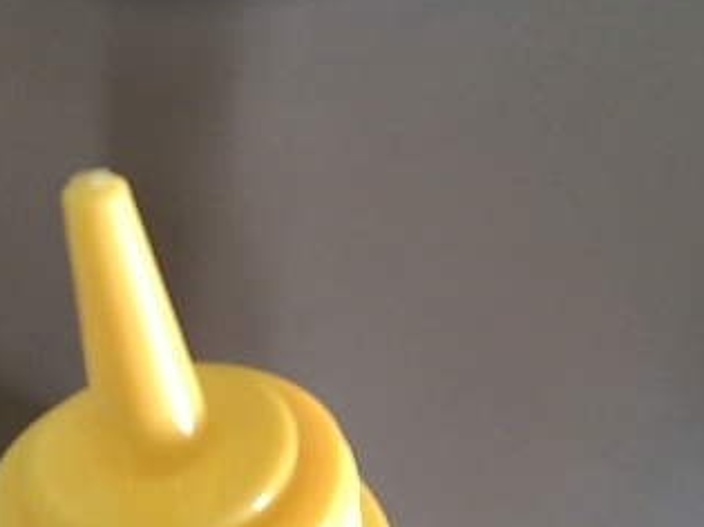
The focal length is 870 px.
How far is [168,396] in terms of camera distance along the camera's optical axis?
0.387 ft

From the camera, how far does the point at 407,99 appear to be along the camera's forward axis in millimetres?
230

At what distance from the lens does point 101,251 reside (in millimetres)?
208

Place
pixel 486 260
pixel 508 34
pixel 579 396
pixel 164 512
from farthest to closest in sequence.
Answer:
pixel 579 396 → pixel 486 260 → pixel 508 34 → pixel 164 512

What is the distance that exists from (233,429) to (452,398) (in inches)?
6.20

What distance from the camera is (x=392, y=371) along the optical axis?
0.842ft

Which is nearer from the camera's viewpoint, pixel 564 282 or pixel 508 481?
pixel 564 282

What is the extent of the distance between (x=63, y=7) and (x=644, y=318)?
0.605 ft

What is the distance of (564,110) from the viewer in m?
0.238

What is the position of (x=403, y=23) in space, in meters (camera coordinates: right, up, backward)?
(0.013, 0.059, -0.223)

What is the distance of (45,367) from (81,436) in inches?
5.16

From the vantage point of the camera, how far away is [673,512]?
0.296 meters

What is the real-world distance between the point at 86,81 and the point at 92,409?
0.118 m

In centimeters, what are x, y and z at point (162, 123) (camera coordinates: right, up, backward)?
(-4.8, 3.5, -22.0)

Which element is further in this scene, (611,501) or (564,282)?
(611,501)

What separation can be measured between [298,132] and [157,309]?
8.8 centimetres

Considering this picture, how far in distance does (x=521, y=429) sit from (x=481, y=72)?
0.112 metres

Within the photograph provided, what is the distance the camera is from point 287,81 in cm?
22.2

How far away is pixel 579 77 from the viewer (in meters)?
0.236

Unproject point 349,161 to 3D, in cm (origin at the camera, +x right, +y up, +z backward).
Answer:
(-0.1, 2.6, -23.2)

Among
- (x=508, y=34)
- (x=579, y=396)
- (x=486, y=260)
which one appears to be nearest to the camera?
(x=508, y=34)

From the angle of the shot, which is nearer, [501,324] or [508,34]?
[508,34]

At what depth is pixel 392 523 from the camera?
277 millimetres
